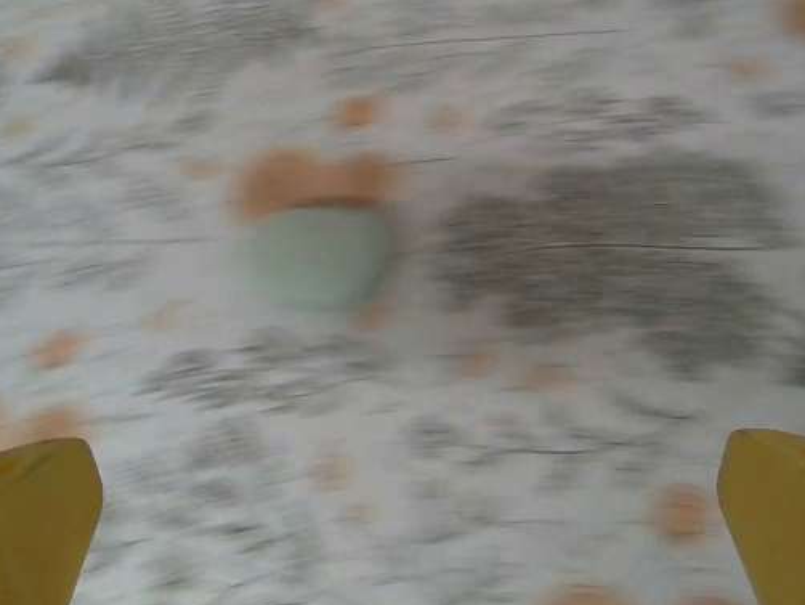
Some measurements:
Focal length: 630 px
(1) Please say if the blurred green blob at (319, 255) is on the left or right of the tool.
Solution: I'm going with left.
(2) What forward advance puts the fingertips level with the blurred green blob at (319, 255)?
Solution: Around 6.2 inches to go.
